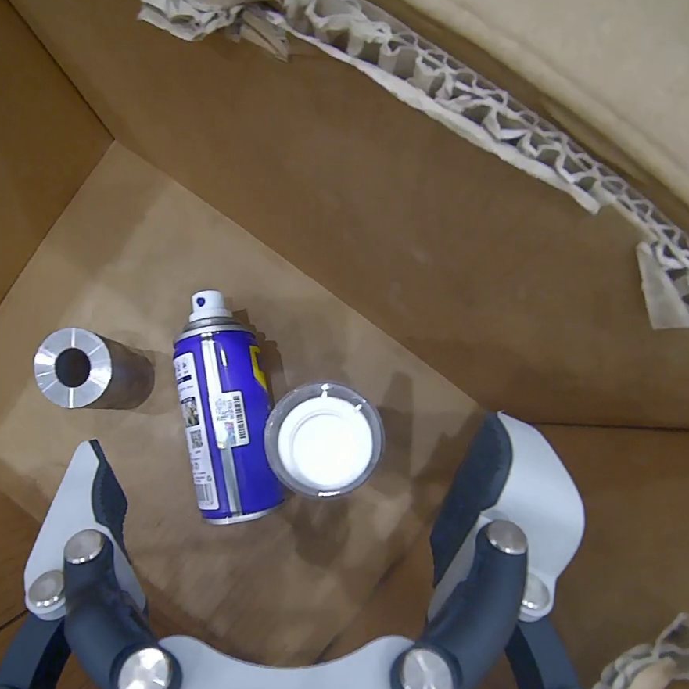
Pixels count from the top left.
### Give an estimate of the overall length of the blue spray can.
roughly 110 mm

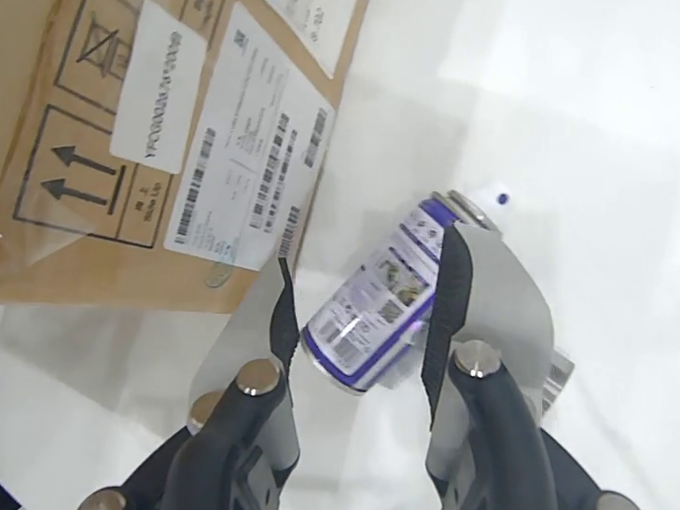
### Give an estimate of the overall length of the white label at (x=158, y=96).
roughly 50 mm

